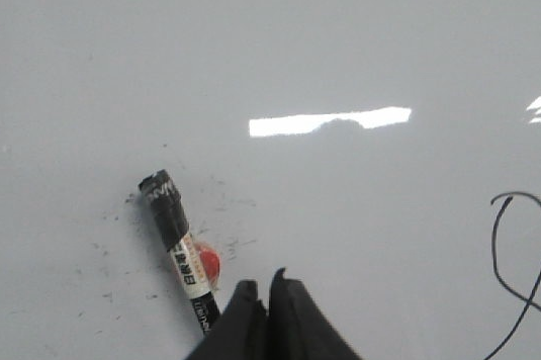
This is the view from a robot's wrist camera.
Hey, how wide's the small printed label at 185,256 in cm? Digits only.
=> 1.5
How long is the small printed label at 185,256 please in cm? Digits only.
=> 3.5
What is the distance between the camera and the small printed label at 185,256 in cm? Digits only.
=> 30.4
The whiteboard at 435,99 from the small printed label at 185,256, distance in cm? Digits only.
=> 19.5
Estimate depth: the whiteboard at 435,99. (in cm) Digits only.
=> 33.5
